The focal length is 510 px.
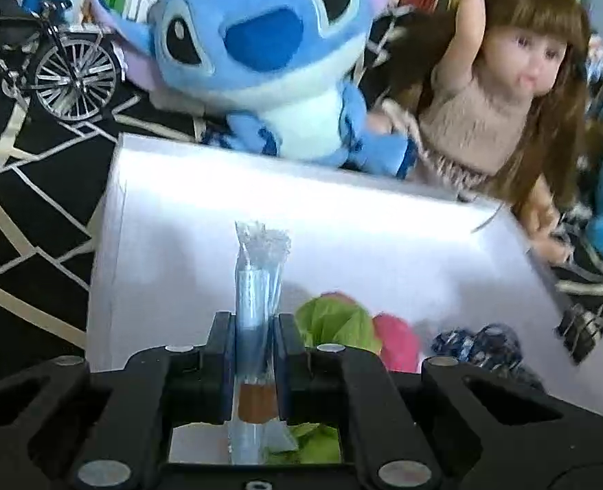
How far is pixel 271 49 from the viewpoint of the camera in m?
0.283

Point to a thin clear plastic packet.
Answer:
(259,263)

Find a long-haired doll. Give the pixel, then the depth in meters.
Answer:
(488, 98), 0.391 meters

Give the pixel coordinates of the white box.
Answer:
[234, 194]

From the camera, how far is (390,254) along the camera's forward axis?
1.113 ft

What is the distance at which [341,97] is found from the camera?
1.149ft

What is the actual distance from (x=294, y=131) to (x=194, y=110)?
0.323 ft

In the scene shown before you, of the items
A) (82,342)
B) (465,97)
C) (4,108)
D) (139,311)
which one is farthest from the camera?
(465,97)

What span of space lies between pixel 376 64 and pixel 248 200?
0.647 ft

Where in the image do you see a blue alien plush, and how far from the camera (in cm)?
(262, 43), 28.0 cm

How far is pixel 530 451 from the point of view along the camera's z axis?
0.209 feet

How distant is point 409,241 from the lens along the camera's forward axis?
1.178ft

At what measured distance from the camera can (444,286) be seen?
33.7 cm

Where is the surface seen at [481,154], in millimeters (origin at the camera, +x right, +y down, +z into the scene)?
(153, -74, 413)

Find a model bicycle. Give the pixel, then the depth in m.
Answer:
[7, 57], 0.300 m

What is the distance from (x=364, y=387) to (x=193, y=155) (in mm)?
243

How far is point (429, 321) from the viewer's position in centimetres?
30.6

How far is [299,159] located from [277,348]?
0.249m

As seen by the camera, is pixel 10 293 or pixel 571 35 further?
pixel 571 35

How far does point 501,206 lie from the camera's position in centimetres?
39.4

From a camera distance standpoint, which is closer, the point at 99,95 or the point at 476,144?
the point at 99,95

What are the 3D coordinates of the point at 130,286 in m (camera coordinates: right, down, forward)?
(-0.085, 0.022, 0.246)
